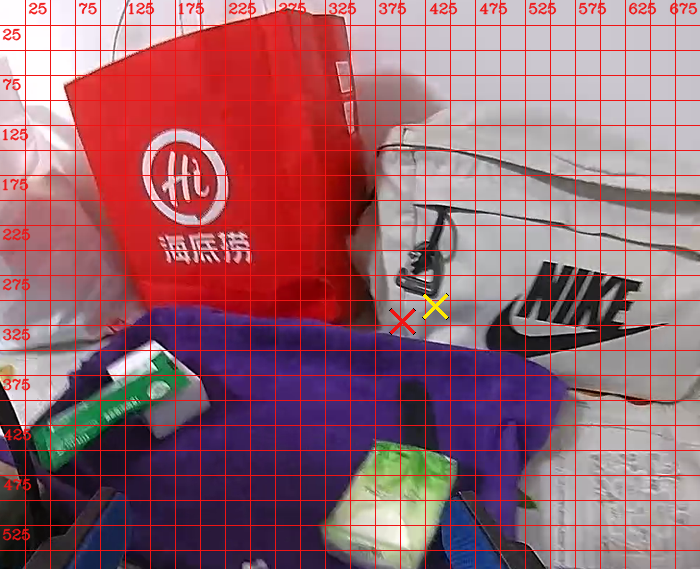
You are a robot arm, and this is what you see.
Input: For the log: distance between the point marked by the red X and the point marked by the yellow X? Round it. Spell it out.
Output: three centimetres
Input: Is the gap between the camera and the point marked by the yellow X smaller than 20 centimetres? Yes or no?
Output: no
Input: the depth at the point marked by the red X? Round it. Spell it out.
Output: thirty-four centimetres
